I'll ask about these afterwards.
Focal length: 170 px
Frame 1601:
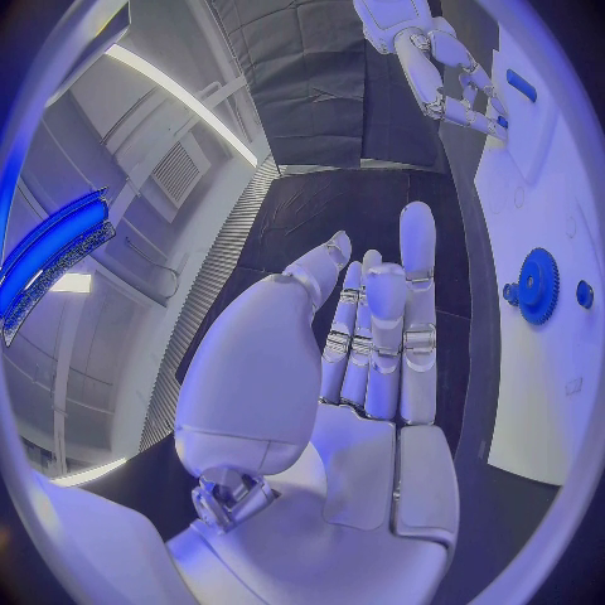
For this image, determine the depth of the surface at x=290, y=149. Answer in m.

1.088 metres

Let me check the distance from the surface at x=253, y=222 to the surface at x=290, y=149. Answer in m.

0.534 metres

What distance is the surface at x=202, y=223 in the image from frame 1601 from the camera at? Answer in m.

1.488 metres

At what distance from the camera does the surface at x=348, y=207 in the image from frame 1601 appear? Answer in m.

0.938 metres

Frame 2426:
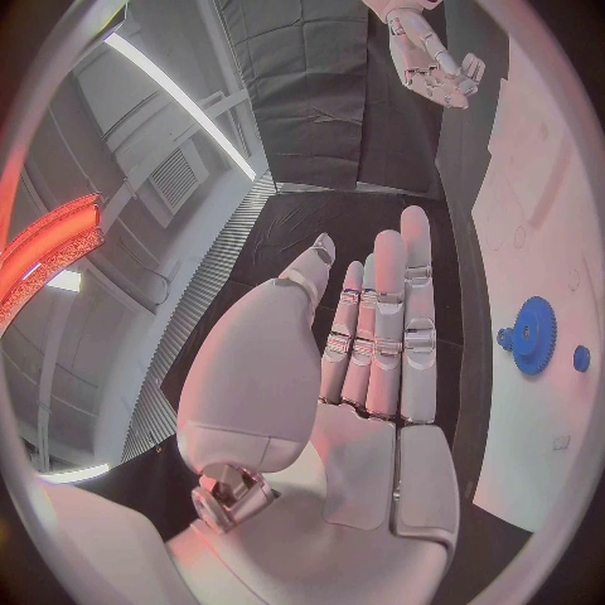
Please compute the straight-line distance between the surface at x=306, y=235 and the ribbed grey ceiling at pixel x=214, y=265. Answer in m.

0.741 metres

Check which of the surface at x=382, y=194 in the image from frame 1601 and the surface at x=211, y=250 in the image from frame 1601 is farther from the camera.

The surface at x=211, y=250 in the image from frame 1601

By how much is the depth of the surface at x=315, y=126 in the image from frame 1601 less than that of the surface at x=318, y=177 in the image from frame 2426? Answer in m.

0.238 metres

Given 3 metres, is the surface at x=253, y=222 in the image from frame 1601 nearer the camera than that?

Yes

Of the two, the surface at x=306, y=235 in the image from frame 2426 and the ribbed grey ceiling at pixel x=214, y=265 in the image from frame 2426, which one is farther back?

The ribbed grey ceiling at pixel x=214, y=265 in the image from frame 2426

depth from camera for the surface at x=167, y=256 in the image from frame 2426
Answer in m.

1.387 metres

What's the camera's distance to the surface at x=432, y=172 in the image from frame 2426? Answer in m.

0.727 metres

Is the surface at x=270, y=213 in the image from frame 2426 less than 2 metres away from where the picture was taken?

Yes

